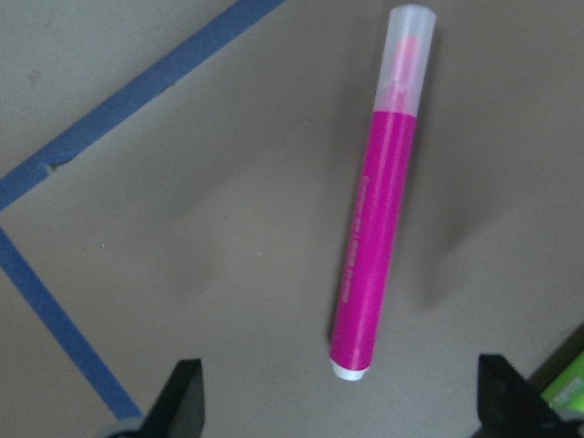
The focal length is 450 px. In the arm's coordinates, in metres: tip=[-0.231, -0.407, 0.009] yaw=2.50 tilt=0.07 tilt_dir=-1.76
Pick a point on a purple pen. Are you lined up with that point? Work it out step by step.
Purple pen: pixel (411, 22)
Spot straight below the gripper: (336, 359)
Offset right in the picture: about 0.027 m
Offset up in the picture: about 0.119 m
Picture right, in the arm's axes = (cos(yaw), sin(yaw)) = (cos(2.50), sin(2.50)) = (-0.801, 0.598)
Picture up, in the arm's axes = (-sin(yaw), cos(yaw)) = (-0.598, -0.801)
Move = offset right * picture right + offset up * picture up = 0.027 * (-0.801, 0.598) + 0.119 * (-0.598, -0.801) = (-0.093, -0.079) m
Goal = tip + move = (-0.231, -0.407) + (-0.093, -0.079) = (-0.324, -0.486) m
Distance to move = sqrt((-0.093)^2 + (-0.079)^2) = 0.122 m
Lined up (within 0.02 m)? 0.122 >= 0.02, so no
